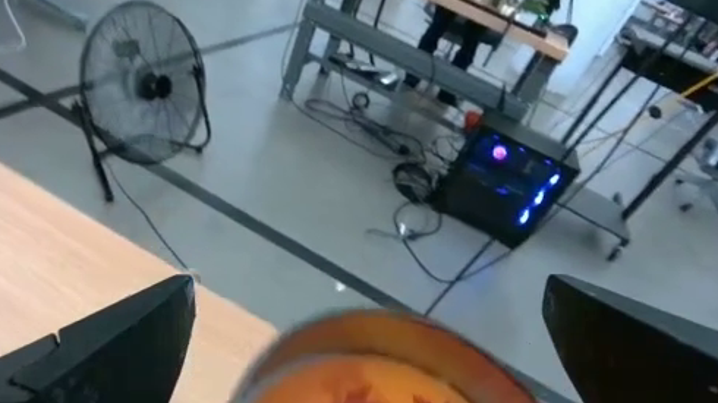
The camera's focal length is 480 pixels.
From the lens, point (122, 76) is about 5.1 feet away.
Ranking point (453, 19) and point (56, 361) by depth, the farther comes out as point (453, 19).
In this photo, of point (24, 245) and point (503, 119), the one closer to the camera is point (24, 245).
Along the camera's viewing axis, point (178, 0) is 10.7 feet out.
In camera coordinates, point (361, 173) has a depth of 7.8 feet.
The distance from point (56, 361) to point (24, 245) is 0.5 feet.
